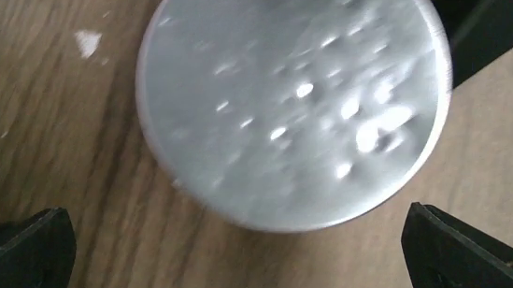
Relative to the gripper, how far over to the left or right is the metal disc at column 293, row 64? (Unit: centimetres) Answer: 1.5 centimetres to the right
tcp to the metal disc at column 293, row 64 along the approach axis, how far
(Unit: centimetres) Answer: 2.1 centimetres
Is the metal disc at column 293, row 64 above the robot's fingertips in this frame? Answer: yes
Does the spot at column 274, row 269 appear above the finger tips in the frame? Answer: no
